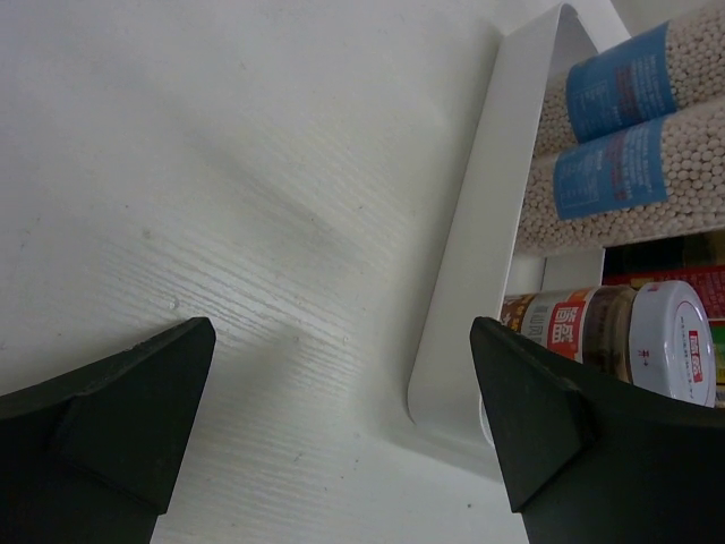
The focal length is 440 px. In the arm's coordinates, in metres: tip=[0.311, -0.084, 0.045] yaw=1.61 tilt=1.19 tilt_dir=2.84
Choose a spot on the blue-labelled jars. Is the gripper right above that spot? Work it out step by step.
Blue-labelled jars: pixel (617, 125)
Going straight down, the gripper lands at: (287, 332)
Offset right in the picture ≈ 0.159 m
Offset up in the picture ≈ 0.113 m
Picture right, in the arm's axes = (cos(yaw), sin(yaw)) = (cos(1.61), sin(1.61)) = (-0.039, 0.999)
Picture up, in the arm's axes = (-sin(yaw), cos(yaw)) = (-0.999, -0.039)
Move = offset right * picture right + offset up * picture up = 0.159 * (-0.039, 0.999) + 0.113 * (-0.999, -0.039) = (-0.119, 0.154) m
Goal = tip + move = (0.311, -0.084) + (-0.119, 0.154) = (0.192, 0.070) m
Distance to move = sqrt((-0.119)^2 + 0.154^2) = 0.195 m
Lined up (within 0.02 m)? 0.195 >= 0.02, so no
